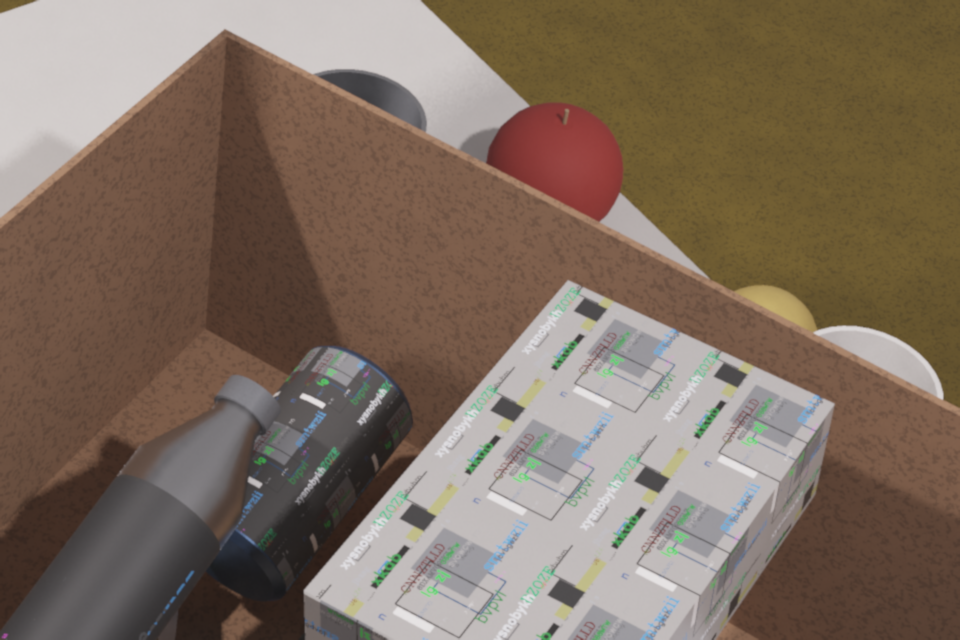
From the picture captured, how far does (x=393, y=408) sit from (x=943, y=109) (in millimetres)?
1889

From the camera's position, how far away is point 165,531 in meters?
1.085

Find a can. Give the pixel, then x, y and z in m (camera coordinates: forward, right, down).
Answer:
(311, 468), at (1.168, -0.083, 0.073)

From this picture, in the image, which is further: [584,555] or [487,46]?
[487,46]

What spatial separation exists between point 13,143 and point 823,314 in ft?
4.624

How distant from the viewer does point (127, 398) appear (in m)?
1.306

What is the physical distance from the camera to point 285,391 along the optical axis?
3.928ft

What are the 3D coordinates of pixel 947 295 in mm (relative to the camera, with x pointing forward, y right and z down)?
(2728, 536, -28)

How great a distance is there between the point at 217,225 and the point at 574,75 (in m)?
1.652

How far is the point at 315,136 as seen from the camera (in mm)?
1209

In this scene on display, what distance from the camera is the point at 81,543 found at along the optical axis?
108.4 cm

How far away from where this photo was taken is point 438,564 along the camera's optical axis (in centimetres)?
98.7

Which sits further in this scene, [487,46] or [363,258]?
[487,46]

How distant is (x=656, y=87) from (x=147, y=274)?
1726mm

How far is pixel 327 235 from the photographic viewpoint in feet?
4.100

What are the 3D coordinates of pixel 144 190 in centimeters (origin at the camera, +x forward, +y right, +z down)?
(120.1, -16.9, -6.5)

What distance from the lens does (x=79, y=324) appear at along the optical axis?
3.963 ft

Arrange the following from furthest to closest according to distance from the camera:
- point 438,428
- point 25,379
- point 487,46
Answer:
point 487,46 > point 438,428 > point 25,379
